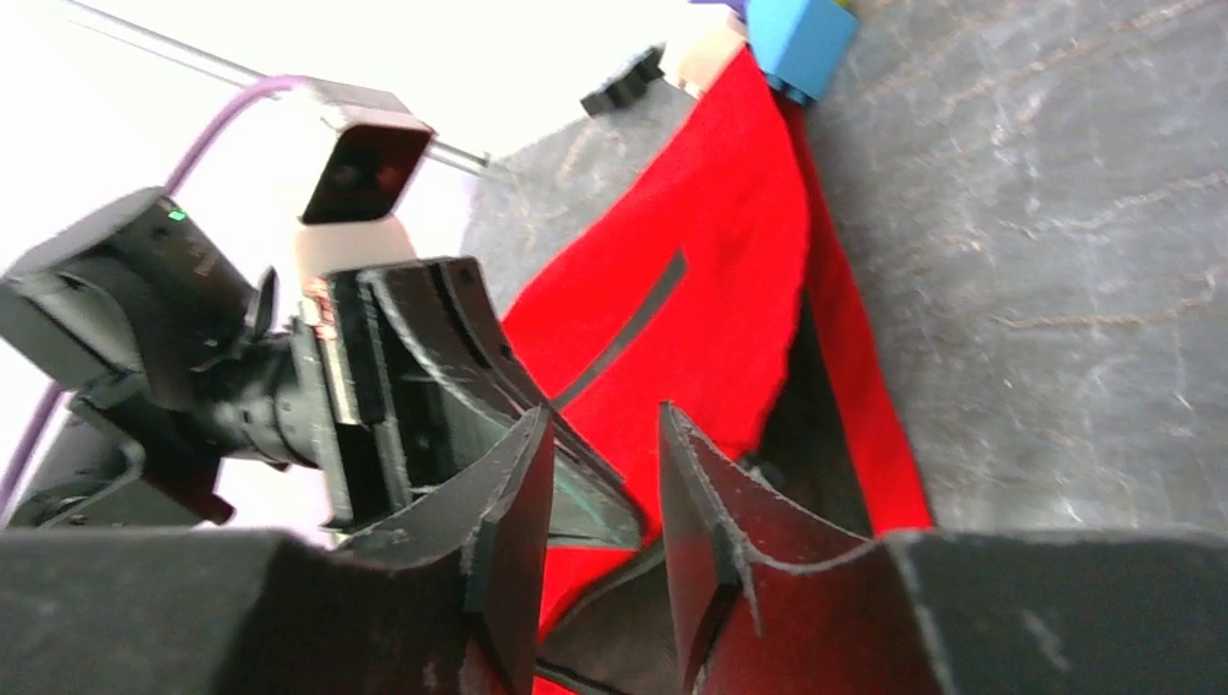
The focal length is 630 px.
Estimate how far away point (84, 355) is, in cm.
22.6
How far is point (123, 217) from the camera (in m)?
0.212
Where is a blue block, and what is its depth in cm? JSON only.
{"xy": [800, 29], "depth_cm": 27.7}
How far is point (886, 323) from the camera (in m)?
0.240
